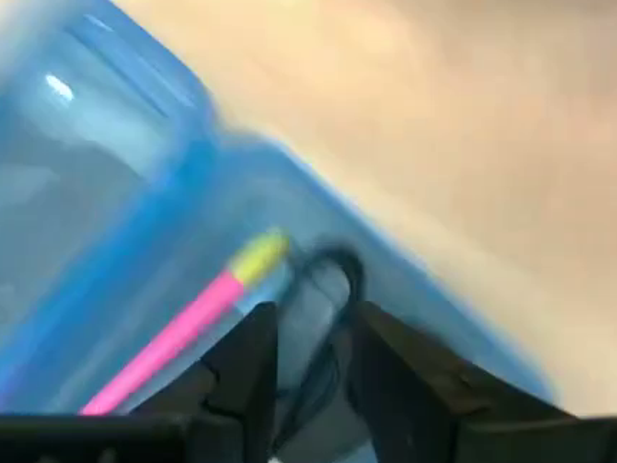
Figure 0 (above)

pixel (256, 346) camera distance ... 8.0 cm
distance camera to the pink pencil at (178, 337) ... 18.1 cm
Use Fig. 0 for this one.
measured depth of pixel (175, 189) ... 19.7 cm
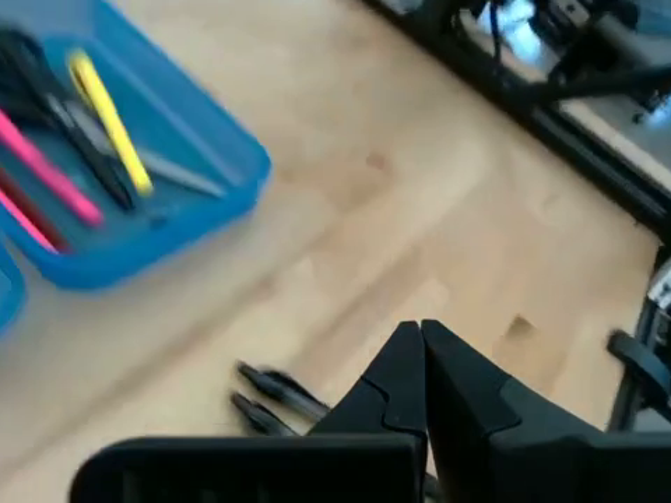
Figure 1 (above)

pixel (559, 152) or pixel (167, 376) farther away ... pixel (559, 152)
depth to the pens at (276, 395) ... 24.5 cm
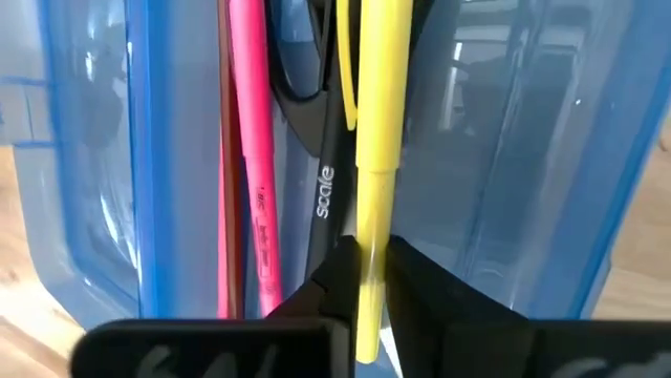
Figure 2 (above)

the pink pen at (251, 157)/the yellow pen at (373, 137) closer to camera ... the yellow pen
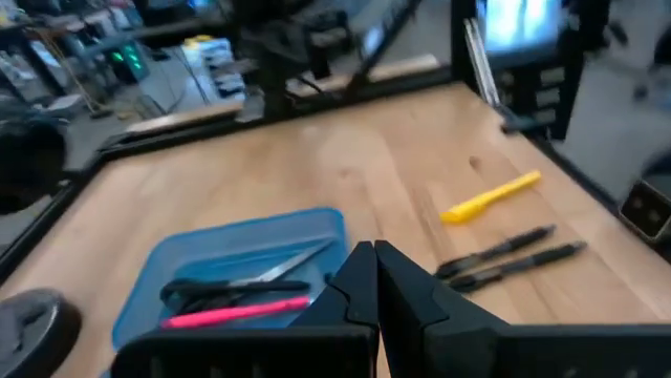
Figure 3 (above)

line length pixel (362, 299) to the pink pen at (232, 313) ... 28.6 cm
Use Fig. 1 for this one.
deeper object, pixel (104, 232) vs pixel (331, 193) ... pixel (331, 193)
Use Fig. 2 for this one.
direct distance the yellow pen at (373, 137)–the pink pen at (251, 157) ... 4.8 cm
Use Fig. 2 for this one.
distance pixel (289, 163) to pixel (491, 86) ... 7.6 cm
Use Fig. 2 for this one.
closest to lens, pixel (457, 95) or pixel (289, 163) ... pixel (457, 95)
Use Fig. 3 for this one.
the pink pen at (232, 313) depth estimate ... 31.8 cm
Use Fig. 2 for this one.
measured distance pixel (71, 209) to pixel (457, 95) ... 23.6 cm
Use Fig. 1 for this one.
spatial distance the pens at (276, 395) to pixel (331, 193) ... 16.7 cm
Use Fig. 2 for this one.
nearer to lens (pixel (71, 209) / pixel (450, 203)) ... pixel (450, 203)
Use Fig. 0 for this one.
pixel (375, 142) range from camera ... 18.7 cm
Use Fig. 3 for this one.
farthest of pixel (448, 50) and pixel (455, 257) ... pixel (448, 50)
